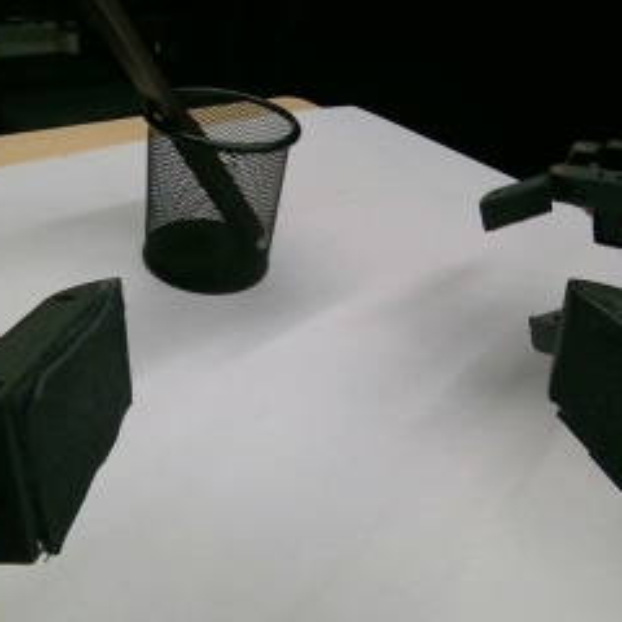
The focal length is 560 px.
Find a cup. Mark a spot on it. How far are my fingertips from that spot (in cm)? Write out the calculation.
Where the fingertips would meet: pixel (355, 321), depth ~ 11.2 cm
Cup: pixel (216, 167), depth ~ 29.7 cm
Ahead = object depth - fingertip depth = 29.7 - 11.2 = 18.5 cm
Right of the fingertips ~ -5.7 cm
Down from the fingertips ~ -7.8 cm
Distance = sqrt(ahead**2 + right**2 + down**2) = sqrt(18.5**2 + (-5.7)**2 + (-7.8)**2) = 20.9 cm
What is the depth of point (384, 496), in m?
0.257
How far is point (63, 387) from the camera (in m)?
0.078
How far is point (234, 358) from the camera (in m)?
0.309
